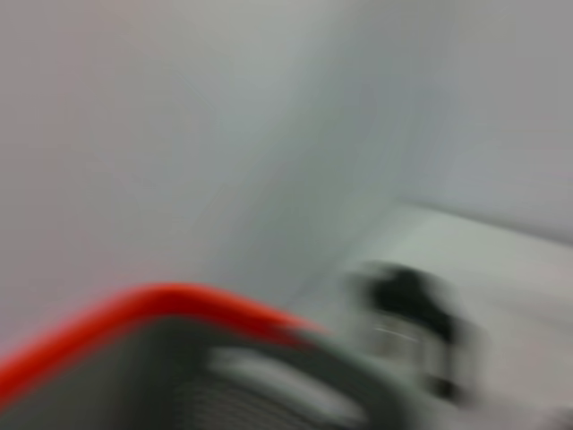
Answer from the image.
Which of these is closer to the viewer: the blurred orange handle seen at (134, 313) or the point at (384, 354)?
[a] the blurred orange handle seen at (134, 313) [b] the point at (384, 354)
[a]

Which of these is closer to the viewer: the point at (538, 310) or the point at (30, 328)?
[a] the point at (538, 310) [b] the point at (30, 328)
[b]

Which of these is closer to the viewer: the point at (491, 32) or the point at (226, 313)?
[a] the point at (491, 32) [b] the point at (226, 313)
[b]

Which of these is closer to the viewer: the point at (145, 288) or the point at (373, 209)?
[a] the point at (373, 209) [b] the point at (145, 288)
[b]

